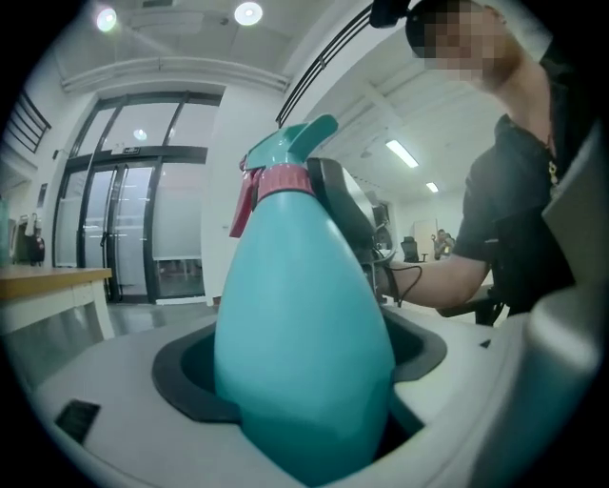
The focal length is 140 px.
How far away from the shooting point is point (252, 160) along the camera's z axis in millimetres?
96

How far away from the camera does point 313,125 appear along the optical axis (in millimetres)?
73

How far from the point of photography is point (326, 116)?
0.071 meters

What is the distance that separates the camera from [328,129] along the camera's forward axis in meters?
0.076

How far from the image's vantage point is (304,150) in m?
0.080
